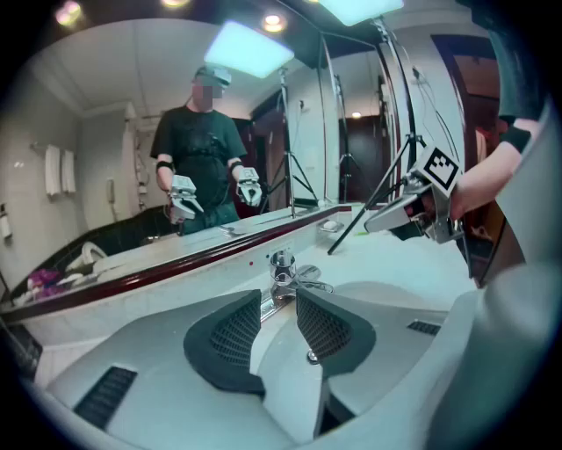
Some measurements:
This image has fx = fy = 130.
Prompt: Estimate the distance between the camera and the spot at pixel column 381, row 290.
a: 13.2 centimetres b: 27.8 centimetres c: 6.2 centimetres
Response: b

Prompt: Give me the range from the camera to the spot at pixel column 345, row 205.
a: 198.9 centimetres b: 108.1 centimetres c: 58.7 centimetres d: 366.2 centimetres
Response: c

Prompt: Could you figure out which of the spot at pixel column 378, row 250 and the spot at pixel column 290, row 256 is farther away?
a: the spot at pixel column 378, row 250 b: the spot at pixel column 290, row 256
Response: a

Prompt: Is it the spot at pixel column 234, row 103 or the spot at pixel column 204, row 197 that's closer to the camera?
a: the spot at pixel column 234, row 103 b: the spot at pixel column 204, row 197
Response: b

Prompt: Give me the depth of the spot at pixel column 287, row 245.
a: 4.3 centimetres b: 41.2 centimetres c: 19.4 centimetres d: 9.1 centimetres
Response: b

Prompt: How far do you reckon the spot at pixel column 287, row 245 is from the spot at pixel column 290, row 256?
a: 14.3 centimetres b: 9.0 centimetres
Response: a

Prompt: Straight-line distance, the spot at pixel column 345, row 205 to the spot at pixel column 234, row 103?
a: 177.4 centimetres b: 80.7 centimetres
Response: a

